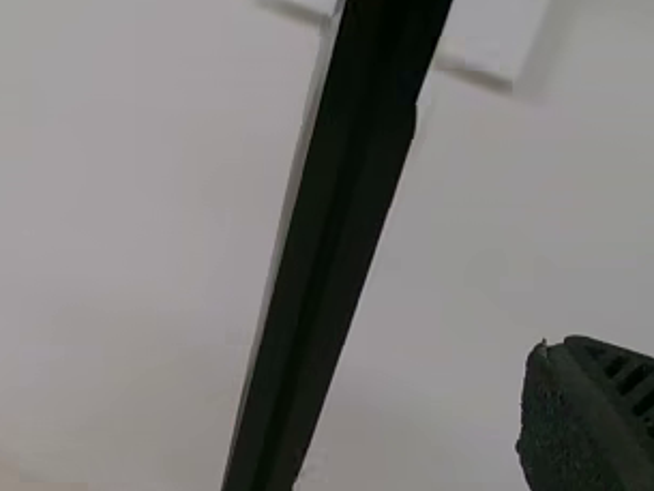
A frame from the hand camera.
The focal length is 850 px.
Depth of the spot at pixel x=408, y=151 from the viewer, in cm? 32.9 cm
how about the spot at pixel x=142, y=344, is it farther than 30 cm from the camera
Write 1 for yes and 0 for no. 1
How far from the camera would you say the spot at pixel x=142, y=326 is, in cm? 43.8 cm
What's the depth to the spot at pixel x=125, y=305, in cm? 43.5 cm
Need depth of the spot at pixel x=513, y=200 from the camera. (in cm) 33.0 cm
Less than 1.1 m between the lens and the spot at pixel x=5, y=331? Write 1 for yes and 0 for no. 1
